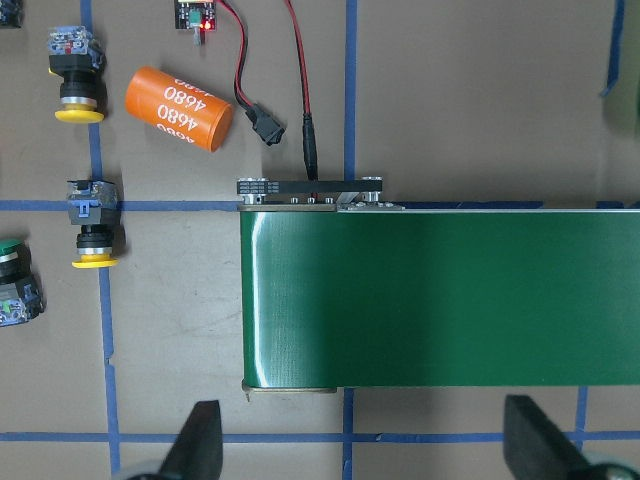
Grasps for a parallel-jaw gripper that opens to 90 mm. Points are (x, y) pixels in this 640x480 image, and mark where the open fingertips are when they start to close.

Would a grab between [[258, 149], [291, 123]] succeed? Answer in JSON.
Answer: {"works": true}

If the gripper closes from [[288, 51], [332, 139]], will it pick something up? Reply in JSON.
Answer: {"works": false, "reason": "misses"}

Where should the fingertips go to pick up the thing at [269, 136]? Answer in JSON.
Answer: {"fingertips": [[241, 80], [289, 165]]}

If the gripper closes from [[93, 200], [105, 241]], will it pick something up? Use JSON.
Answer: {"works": false, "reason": "too_narrow"}

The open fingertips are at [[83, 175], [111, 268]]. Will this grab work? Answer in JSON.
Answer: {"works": true}

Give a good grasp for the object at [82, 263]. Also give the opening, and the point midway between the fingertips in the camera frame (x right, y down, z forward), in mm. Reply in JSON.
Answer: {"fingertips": [[89, 173], [108, 268]], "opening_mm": 90, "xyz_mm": [-209, -19, 434]}

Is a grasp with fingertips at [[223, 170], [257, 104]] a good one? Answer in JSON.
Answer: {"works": false, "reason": "slips"}

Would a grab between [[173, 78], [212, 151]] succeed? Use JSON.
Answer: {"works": false, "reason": "too_narrow"}

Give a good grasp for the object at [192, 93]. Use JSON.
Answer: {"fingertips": [[169, 145], [197, 76]]}

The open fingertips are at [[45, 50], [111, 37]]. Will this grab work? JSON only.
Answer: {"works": true}

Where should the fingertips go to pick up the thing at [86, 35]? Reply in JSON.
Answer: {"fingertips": [[48, 79], [115, 77]]}

